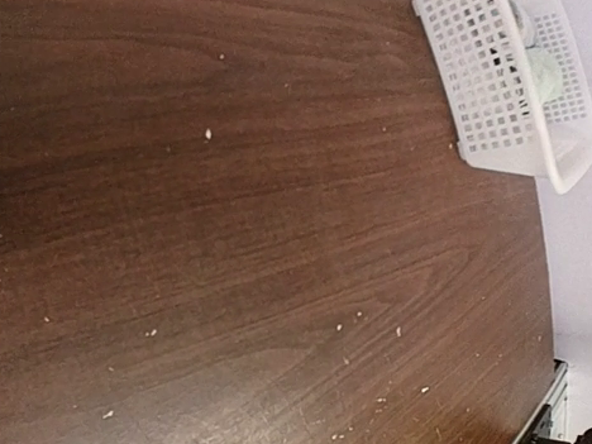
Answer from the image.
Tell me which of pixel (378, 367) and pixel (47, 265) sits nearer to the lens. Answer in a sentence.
Pretty sure it's pixel (47, 265).
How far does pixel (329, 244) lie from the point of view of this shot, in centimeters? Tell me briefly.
28.4cm from the camera.
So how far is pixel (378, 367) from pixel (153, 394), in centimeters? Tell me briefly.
Roughly 17.5cm in a straight line.
